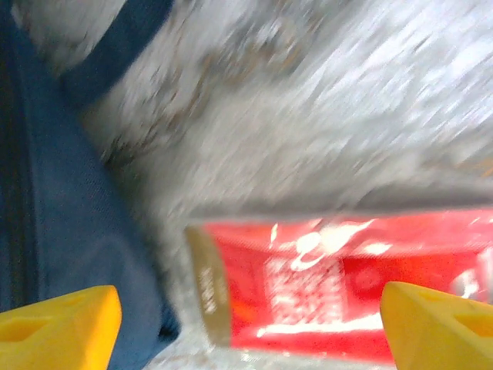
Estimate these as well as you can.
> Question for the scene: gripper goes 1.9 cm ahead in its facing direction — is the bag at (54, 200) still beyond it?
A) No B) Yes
B) Yes
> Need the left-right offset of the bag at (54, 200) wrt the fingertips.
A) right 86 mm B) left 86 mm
B) left 86 mm
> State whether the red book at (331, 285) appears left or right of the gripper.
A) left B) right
B) right
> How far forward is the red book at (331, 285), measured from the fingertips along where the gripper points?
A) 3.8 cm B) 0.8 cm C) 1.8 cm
A) 3.8 cm
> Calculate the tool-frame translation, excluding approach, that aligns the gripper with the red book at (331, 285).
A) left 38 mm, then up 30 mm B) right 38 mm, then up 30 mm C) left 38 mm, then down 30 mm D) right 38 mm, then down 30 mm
D) right 38 mm, then down 30 mm
